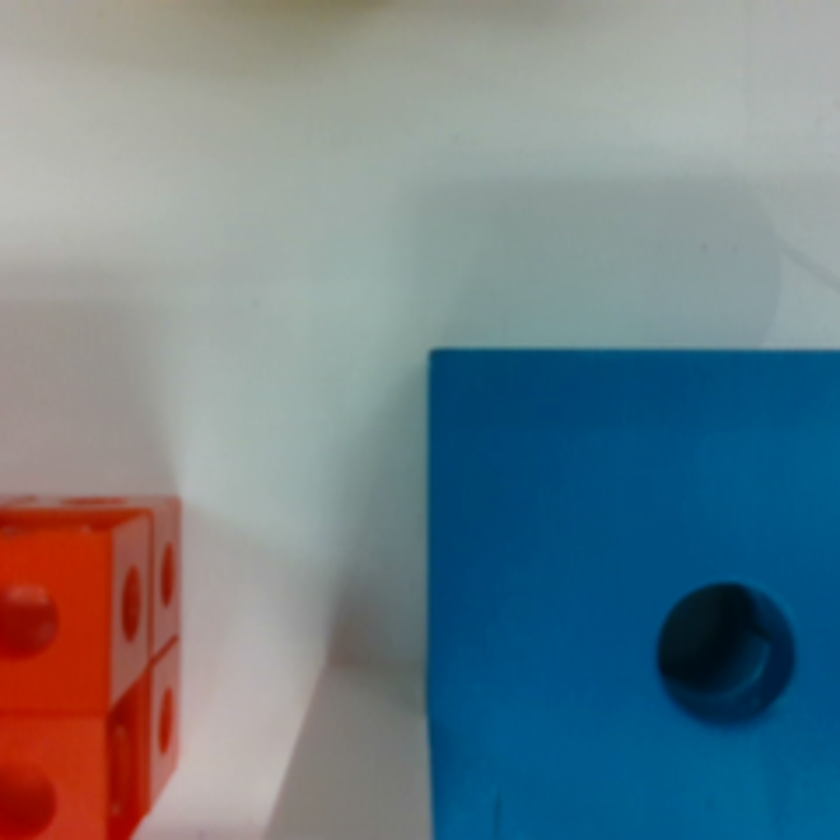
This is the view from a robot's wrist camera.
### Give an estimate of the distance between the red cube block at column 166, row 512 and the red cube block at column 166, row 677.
My estimate is 21 mm.

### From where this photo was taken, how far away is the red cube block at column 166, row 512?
It's roughly 138 mm from the lens.

